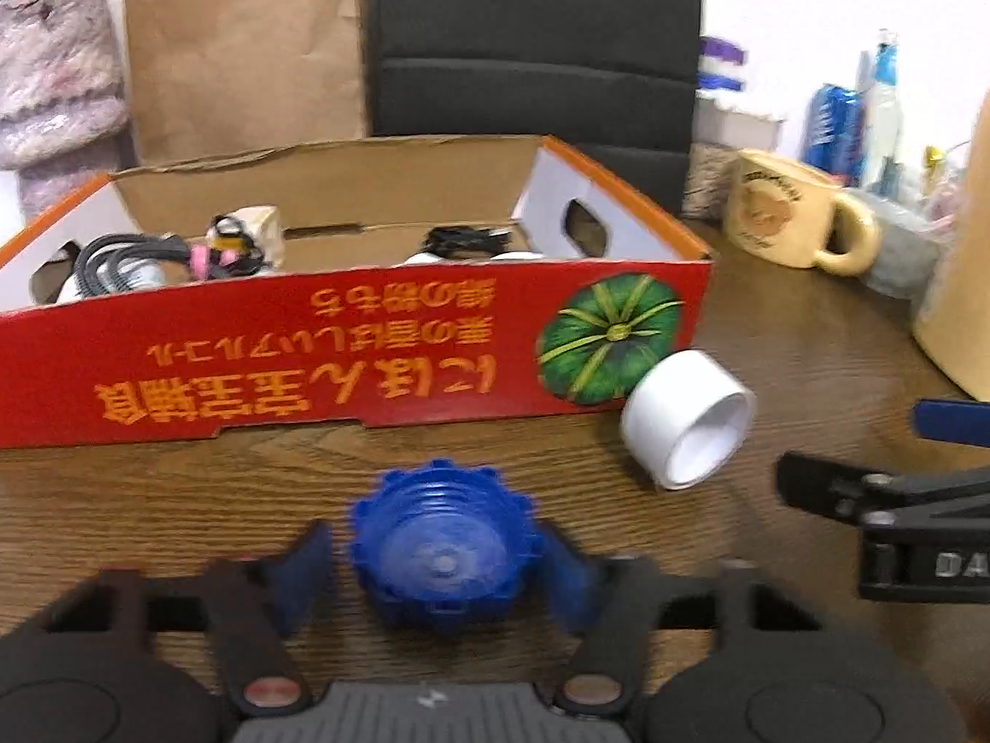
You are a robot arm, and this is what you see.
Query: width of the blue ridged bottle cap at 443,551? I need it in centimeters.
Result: 4.9 centimeters
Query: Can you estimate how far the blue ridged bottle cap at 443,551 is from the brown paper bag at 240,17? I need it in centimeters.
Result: 41.6 centimeters
